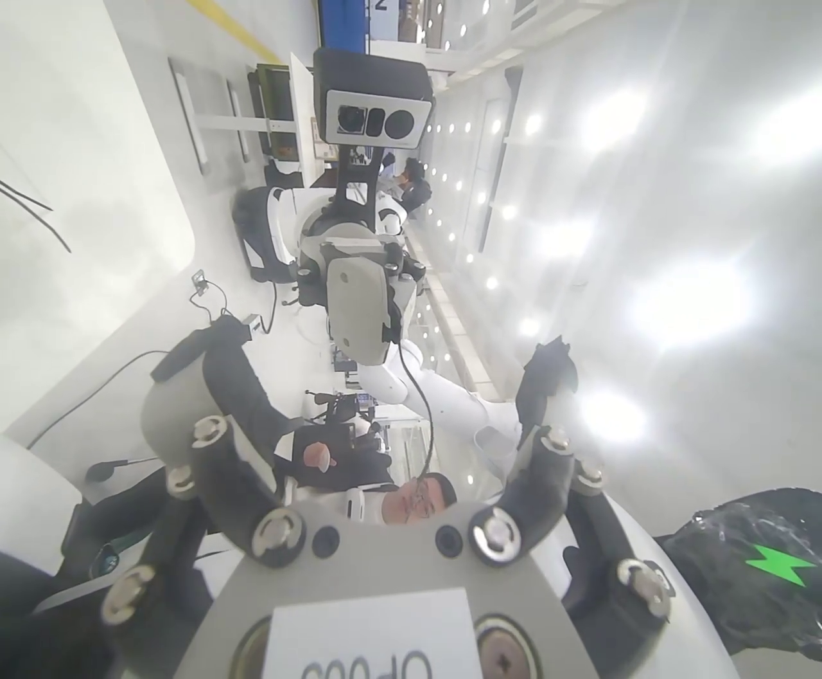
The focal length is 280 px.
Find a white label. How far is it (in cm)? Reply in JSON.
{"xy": [420, 635], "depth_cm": 4.6}
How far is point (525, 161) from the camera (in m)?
4.902
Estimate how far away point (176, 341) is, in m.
1.449
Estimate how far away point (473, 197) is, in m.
6.015
